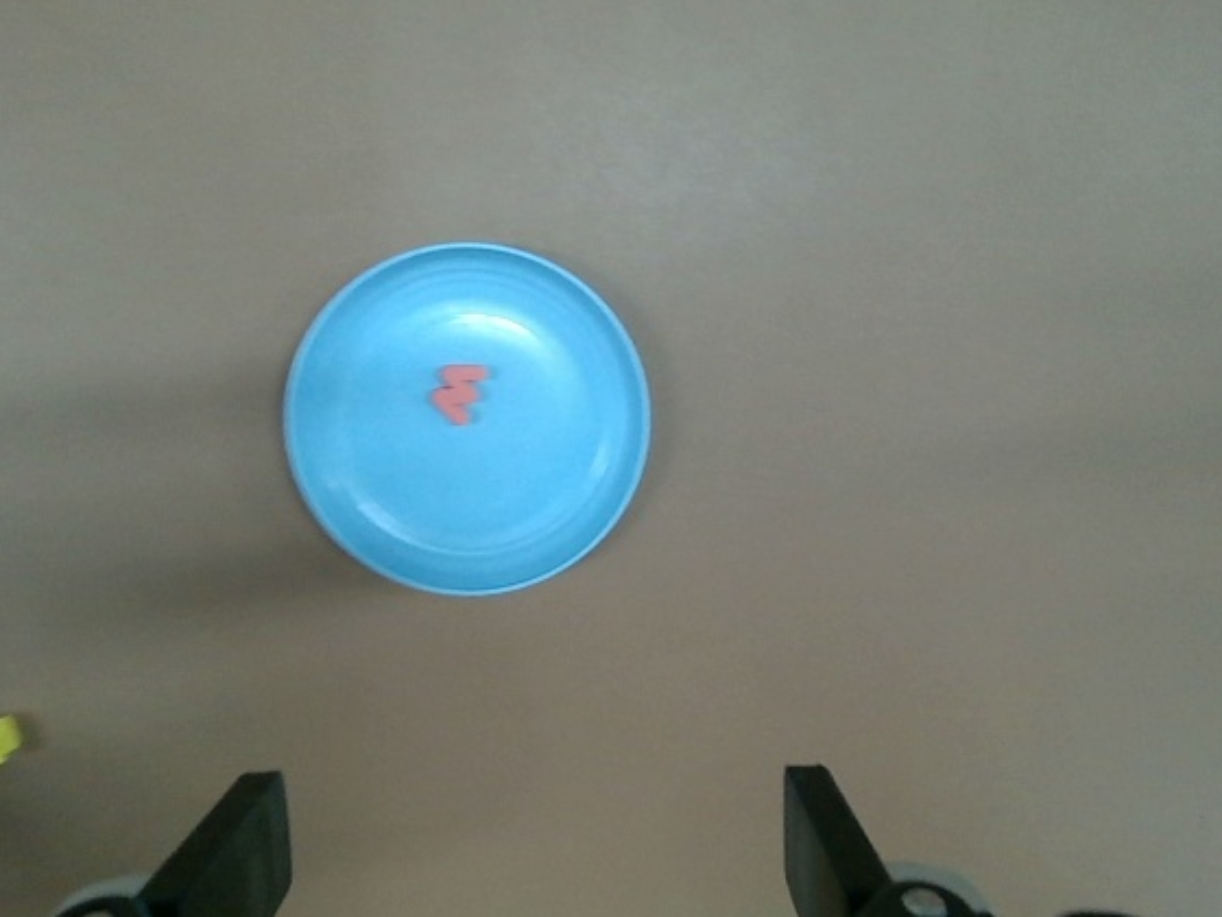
<question>Grasp planning: width of the blue plate (meters)? Answer in JSON.</question>
<answer>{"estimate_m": 0.199}</answer>
<question>Camera-to-blue plate range (meters)? Answer in JSON.</question>
<answer>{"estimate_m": 0.482}</answer>
